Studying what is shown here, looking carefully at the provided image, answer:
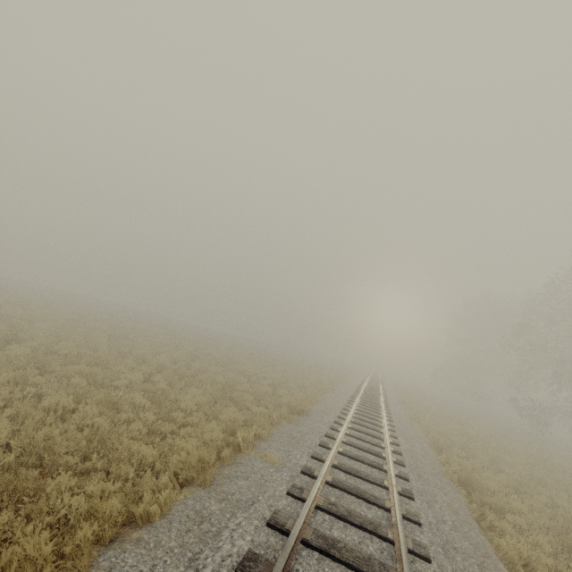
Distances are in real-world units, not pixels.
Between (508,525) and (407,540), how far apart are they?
173 inches

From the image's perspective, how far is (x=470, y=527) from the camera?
6.39 meters

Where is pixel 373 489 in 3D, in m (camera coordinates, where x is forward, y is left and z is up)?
(6.59, -2.01, -4.68)

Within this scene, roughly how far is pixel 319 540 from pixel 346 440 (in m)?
5.50

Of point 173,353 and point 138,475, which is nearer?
point 138,475

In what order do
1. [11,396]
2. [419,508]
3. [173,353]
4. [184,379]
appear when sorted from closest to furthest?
[419,508] < [11,396] < [184,379] < [173,353]

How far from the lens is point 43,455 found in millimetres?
5180

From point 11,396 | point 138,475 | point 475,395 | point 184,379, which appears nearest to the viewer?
point 138,475

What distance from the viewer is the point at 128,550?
355 centimetres

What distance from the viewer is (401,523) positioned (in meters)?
5.05

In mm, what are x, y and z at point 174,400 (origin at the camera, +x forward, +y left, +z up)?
(10492, 4082, -4213)

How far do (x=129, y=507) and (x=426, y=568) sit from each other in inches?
184

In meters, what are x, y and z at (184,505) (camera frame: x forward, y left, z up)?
(4.62, 1.64, -3.55)

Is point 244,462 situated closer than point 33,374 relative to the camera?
Yes

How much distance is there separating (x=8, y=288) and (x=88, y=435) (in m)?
32.7

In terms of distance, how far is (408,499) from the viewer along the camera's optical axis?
6578mm

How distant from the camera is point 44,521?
3.86 meters

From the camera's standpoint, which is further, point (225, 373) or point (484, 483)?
point (225, 373)

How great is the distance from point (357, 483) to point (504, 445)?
57.3ft

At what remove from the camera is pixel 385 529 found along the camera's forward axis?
5.04m
